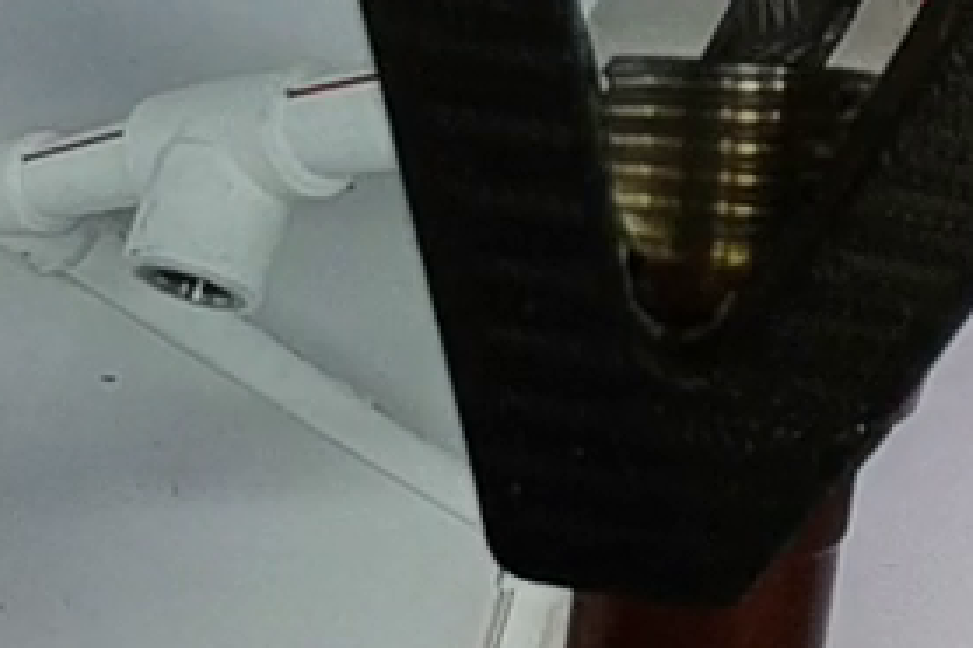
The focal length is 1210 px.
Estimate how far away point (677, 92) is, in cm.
7.0
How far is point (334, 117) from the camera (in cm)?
27.5
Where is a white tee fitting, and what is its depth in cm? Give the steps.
Pixel: (208, 162)
Opposite edges: (158, 97), (202, 303)
Size in the image = sqrt((202 - 158)**2 + (303 - 97)**2) = 211 px
Physical size ~ 5.4 cm
Depth = focal length * physical size / size in the image = 1210 * 5.4 / 211 = 31.0 cm
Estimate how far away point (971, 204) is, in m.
0.060
